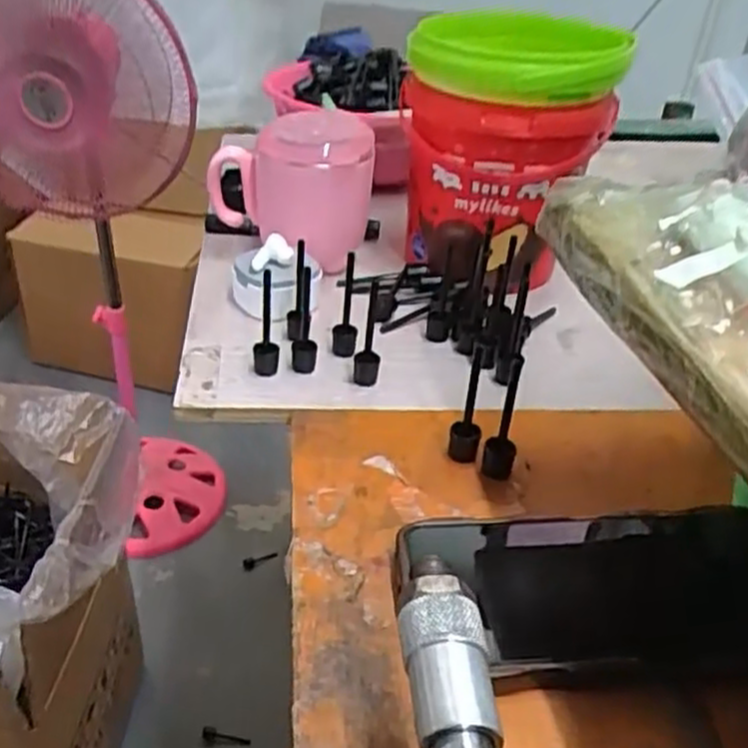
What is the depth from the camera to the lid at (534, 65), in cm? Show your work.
Edge pixels: (405, 48), (629, 68)
True span across the line of sight: about 13.8 cm
Apparent span = sqrt((629 - 405)^2 + (68 - 48)^2) = 225 px
Focal length: about 790 px
Distance = focal length * true span / apparent span = 790 * 13.8 / 225 = 48.5 cm
